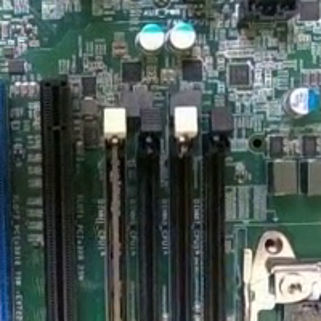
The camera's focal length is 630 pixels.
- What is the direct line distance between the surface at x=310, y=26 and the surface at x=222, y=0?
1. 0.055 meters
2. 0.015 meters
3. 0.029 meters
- 3. 0.029 meters
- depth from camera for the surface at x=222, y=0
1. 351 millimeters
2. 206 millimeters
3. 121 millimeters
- 2. 206 millimeters
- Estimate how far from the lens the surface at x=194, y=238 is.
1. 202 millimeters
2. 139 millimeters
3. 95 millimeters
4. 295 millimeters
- 1. 202 millimeters
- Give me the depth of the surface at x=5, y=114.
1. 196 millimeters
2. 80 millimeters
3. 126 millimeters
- 1. 196 millimeters
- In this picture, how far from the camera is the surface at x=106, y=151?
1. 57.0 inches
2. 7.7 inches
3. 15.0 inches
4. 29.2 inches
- 2. 7.7 inches
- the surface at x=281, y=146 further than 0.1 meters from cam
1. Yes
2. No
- 1. Yes
